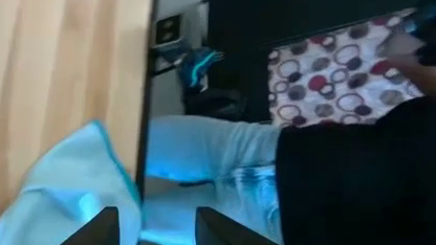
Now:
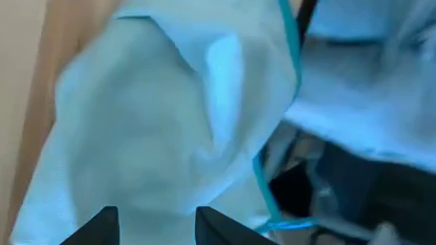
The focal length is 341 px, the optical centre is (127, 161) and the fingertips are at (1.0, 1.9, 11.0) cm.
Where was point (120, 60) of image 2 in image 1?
[27, 216]
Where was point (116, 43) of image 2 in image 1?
[24, 206]
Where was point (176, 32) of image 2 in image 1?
[59, 196]
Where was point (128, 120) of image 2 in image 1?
out of view
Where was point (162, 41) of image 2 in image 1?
[52, 202]
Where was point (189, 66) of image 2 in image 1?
[70, 214]
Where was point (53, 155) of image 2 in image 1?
out of view
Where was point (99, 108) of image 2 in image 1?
out of view
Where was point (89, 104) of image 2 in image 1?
[11, 244]
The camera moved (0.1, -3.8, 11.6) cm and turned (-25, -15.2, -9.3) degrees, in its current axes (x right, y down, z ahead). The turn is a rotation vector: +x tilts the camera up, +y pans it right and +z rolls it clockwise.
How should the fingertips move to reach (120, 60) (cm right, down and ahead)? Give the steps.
Match in image 1: (27, 216)
Lens distortion: small
Without the rotation = (27, 216) rotated by (25, 15.2, 9.3) degrees = (124, 55)
Disparity in y = 55 - 60 = -5 px, too small to triangulate
Depth ~ 16.0 cm
Right of the camera = (x - centre x) * depth / focal length = (120 - 127) * 16.0 / 341 = -0.3 cm
Down from the camera = (y - centre y) * depth / focal length = (60 - 161) * 16.0 / 341 = -4.7 cm
Offset = (right, down, depth) - fingertips = (-0.3, -4.7, 16.0) - (1.0, 1.9, 11.0) = (-1.3, -6.6, 5.0) cm
Between the fingers? no
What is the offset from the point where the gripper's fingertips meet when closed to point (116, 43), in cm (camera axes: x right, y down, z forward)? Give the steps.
Match in image 1: (24, 206)
Lens distortion: small
Without the rotation = (24, 206) rotated by (25, 15.2, 9.3) degrees = (122, 44)
Disparity in x = 122 - 116 = 6 px, too small to triangulate
Depth ~ 15.8 cm
Right of the camera = (x - centre x) * depth / focal length = (116 - 127) * 15.8 / 341 = -0.5 cm
Down from the camera = (y - centre y) * depth / focal length = (43 - 161) * 15.8 / 341 = -5.5 cm
Offset = (right, down, depth) - fingertips = (-0.5, -5.5, 15.8) - (1.0, 1.9, 11.0) = (-1.5, -7.4, 4.8) cm
Between the fingers? no
